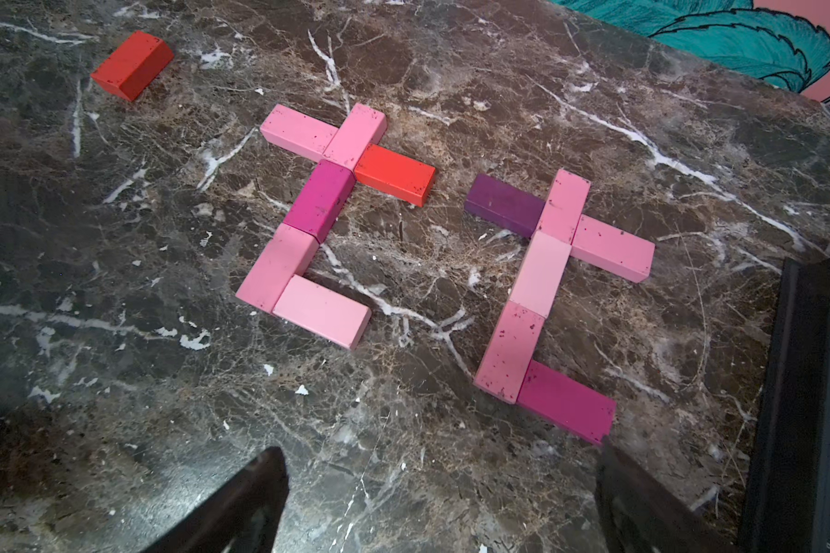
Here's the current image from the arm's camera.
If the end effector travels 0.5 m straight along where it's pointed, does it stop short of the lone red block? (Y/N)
N
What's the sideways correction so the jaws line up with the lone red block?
0.273 m to the left
